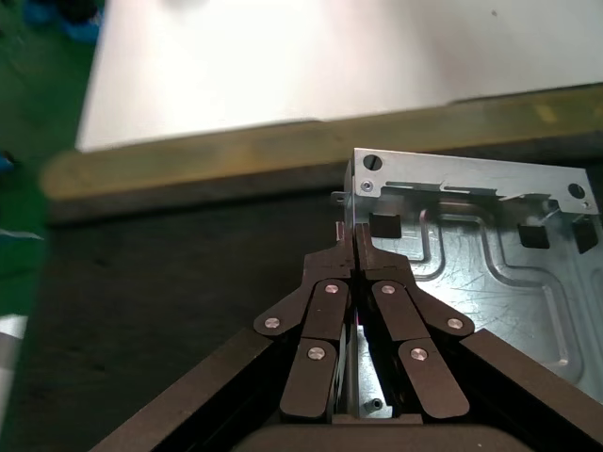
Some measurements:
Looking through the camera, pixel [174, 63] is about 35.6 centimeters away.
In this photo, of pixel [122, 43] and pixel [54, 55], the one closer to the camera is pixel [122, 43].
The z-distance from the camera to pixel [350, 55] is 33.7 centimeters.
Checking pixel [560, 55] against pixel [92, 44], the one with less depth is pixel [560, 55].
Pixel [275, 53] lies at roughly 34.8 centimeters from the camera.
